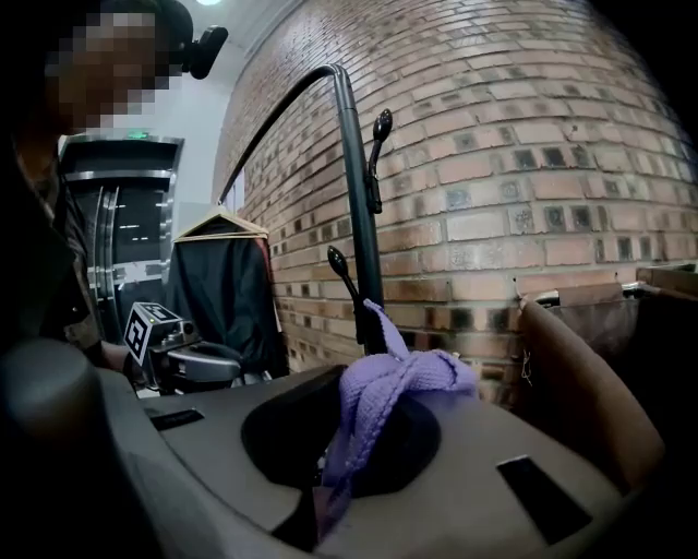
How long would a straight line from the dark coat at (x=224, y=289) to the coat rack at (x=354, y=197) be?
28.7 inches

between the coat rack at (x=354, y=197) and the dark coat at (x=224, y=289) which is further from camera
The dark coat

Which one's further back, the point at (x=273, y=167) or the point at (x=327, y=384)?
The point at (x=273, y=167)

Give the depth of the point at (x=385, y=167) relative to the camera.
14.1 inches

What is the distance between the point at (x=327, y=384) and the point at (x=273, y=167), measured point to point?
36.2 inches

